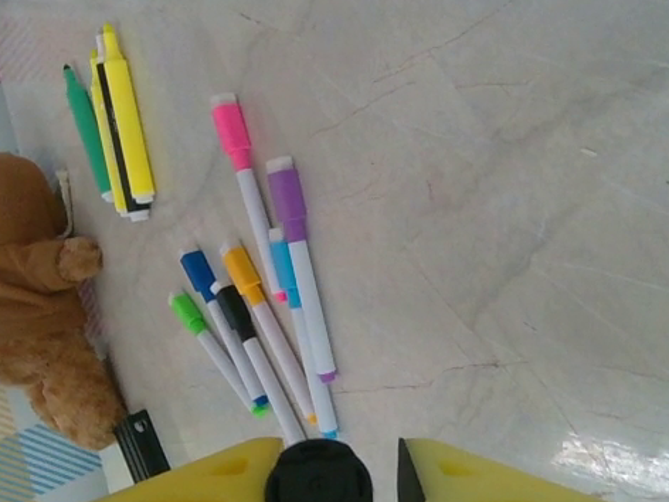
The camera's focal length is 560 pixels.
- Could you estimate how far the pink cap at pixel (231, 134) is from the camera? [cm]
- Approximately 28.9 centimeters.
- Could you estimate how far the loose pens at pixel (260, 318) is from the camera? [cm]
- Approximately 31.4 centimeters.
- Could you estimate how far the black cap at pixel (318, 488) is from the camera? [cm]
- Approximately 7.4 centimeters.
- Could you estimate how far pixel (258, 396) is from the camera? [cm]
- Approximately 33.4 centimeters.
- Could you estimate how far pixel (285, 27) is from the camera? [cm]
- Approximately 25.4 centimeters.
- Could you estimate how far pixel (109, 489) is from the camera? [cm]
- Approximately 71.2 centimeters.
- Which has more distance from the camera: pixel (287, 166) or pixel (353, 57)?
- Pixel (287, 166).
